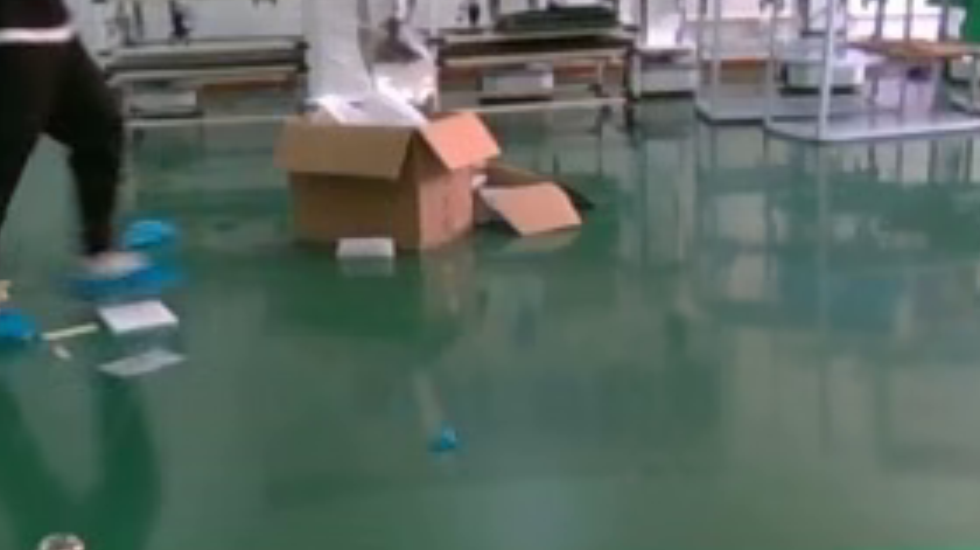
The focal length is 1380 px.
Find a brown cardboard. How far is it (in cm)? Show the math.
Position in the image: (365, 180)
Endpoints: (292, 182), (474, 182)
Apparent size = 474 - 292 = 182 px
Physical size ~ 59.6 cm
Depth = focal length * physical size / apparent size = 1380 * 59.6 / 182 = 451.9 cm
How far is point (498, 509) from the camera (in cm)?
283.9
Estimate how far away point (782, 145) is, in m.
6.165
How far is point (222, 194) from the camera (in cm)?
564.3
